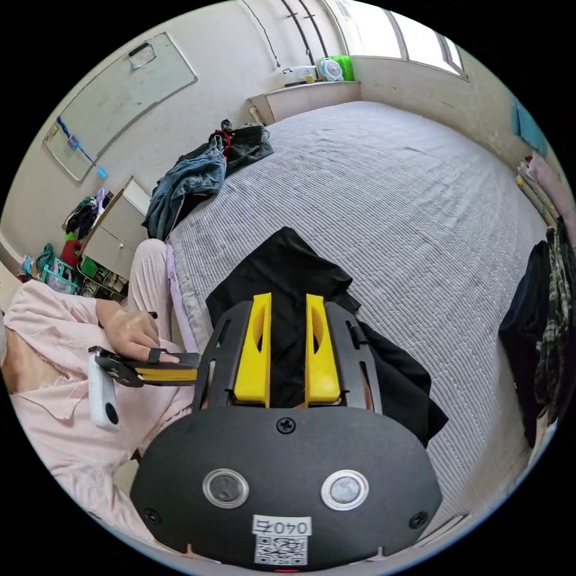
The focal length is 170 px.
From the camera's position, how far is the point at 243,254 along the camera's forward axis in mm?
446

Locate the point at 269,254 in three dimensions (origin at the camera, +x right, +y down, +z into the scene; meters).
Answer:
(-0.050, -0.098, 0.402)

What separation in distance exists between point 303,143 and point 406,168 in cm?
55.0

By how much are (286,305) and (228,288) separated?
15.7cm

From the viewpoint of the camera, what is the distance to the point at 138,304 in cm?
50.4

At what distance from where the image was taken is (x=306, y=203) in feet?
1.535

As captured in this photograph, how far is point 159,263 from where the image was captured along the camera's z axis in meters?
0.555

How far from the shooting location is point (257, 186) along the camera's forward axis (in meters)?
0.580

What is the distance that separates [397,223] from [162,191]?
3.313ft

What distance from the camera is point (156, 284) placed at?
0.551 metres

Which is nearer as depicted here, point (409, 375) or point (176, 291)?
point (409, 375)

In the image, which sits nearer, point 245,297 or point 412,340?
point 412,340

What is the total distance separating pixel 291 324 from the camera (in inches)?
12.84

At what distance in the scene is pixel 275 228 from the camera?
453 millimetres

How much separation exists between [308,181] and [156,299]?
73.4 cm

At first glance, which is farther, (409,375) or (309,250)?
(309,250)

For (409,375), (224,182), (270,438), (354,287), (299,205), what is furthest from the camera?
(224,182)

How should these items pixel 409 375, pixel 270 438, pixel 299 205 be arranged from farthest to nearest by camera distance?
pixel 299 205 → pixel 409 375 → pixel 270 438

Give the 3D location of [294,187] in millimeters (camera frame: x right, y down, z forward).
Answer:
(17, -373, 517)

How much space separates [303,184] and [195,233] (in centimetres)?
43.9

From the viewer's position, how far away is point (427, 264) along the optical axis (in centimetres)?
30.7

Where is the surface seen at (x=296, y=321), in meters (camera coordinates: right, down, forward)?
(0.013, 0.051, 0.325)

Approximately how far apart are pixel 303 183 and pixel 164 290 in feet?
2.233
